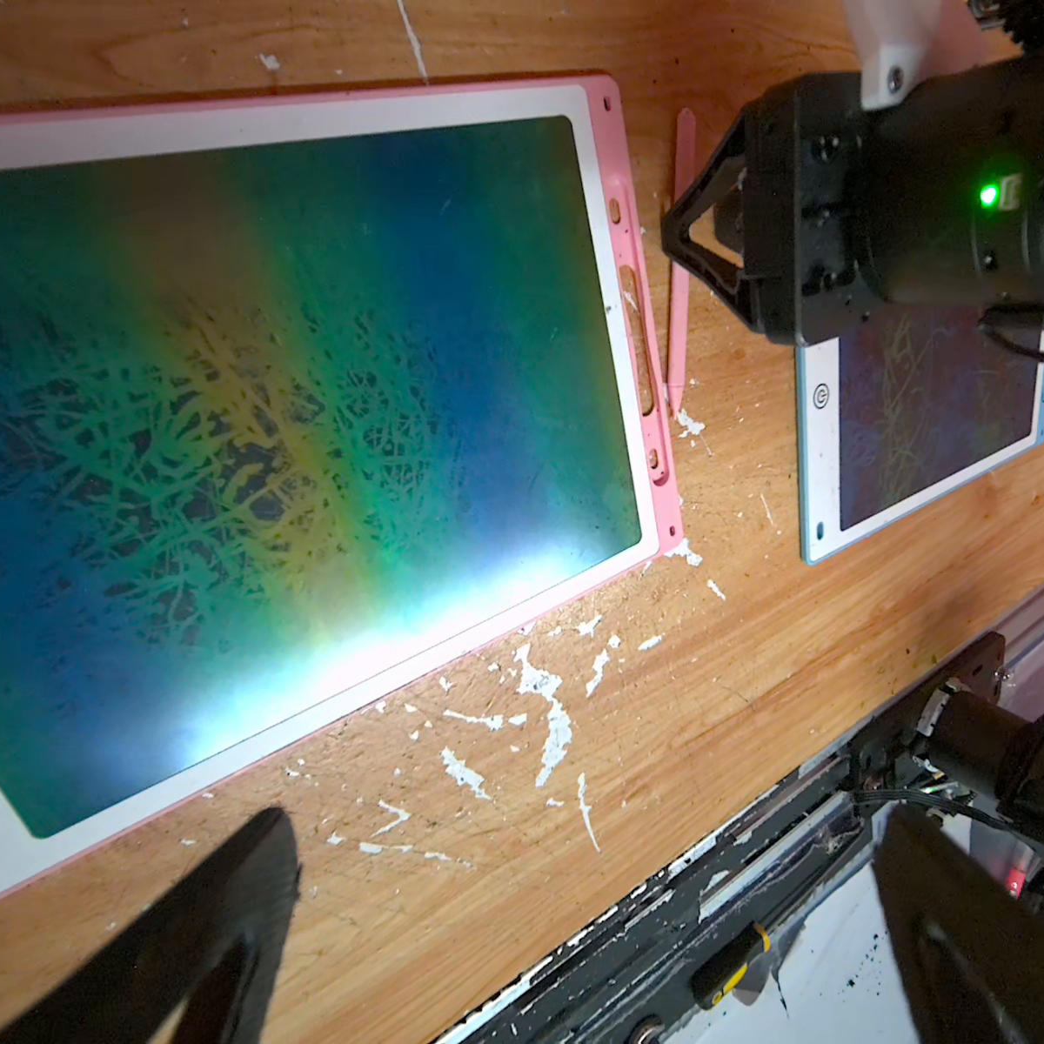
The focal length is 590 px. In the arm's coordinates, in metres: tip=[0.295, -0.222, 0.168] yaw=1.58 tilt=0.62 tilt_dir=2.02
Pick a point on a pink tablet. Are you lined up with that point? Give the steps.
Pink tablet: pixel (204, 422)
Going straight down, the gripper lands at: (369, 578)
Gap right in the picture: about -0.044 m
Gap up in the picture: about 0.056 m
Picture right, in the arm's axes = (cos(yaw), sin(yaw)) = (cos(1.58), sin(1.58)) = (-0.009, 1.000)
Picture up, in the arm's axes = (-sin(yaw), cos(yaw)) = (-1.000, -0.009)
Move = gap right * picture right + gap up * picture up = -0.044 * (-0.009, 1.000) + 0.056 * (-1.000, -0.009) = (-0.056, -0.045) m
New position = tip + move = (0.295, -0.222) + (-0.056, -0.045) = (0.239, -0.267) m
Distance to move = sqrt((-0.056)^2 + (-0.045)^2) = 0.072 m
Lined up (within 0.02 m)? 0.072 >= 0.02, so no
